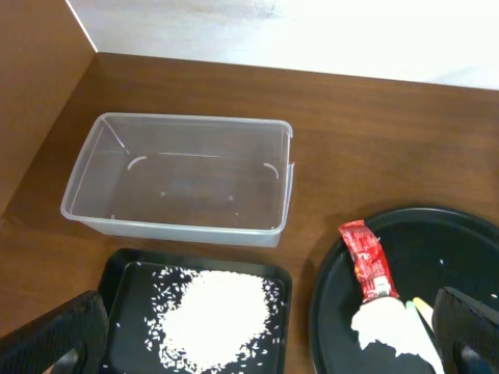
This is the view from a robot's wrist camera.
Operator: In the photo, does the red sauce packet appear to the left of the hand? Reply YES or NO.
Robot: NO
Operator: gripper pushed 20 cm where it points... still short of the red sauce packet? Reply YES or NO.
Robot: YES
